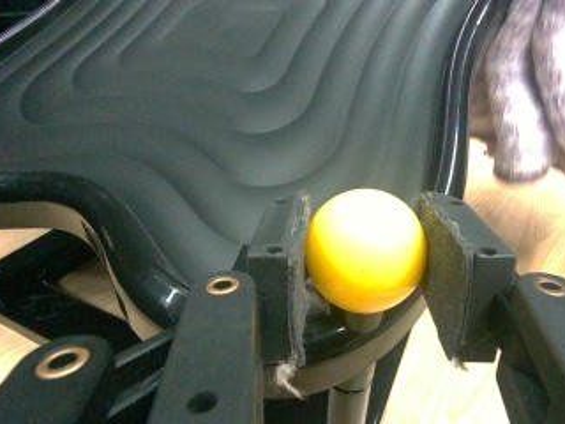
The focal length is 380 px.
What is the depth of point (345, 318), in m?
0.097
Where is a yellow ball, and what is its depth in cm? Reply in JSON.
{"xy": [364, 249], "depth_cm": 8.6}
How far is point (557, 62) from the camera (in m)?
0.199
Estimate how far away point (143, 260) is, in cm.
11.3
